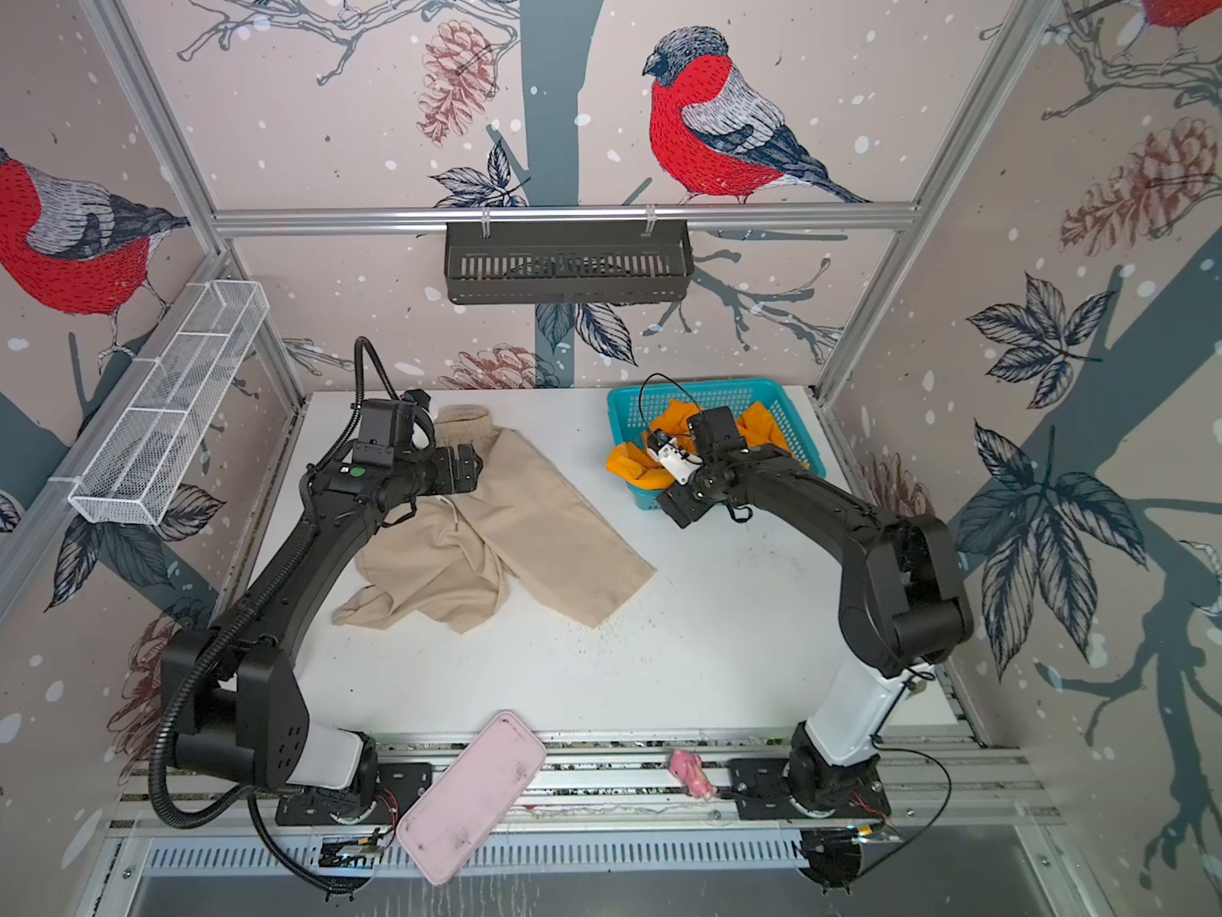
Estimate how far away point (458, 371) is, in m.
1.228
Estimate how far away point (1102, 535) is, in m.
0.645
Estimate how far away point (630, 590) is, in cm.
93.1
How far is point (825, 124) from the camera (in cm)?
86.2
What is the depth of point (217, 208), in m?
0.934
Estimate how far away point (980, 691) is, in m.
0.856
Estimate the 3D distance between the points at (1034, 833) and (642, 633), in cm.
53.9
